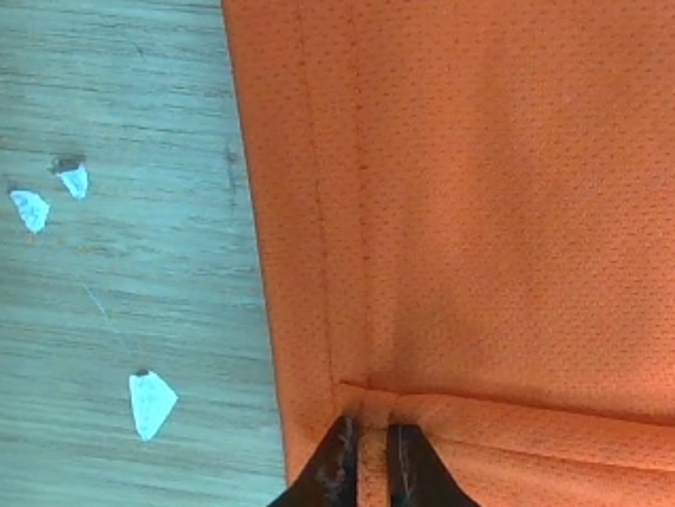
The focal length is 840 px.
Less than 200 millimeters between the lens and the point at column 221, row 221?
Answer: Yes
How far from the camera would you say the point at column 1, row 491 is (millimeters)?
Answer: 176 millimeters
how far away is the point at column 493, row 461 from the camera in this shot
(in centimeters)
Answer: 15 centimeters
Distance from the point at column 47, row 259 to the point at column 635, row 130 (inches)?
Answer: 4 inches
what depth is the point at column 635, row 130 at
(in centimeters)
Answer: 12 centimeters
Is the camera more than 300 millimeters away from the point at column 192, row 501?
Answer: No
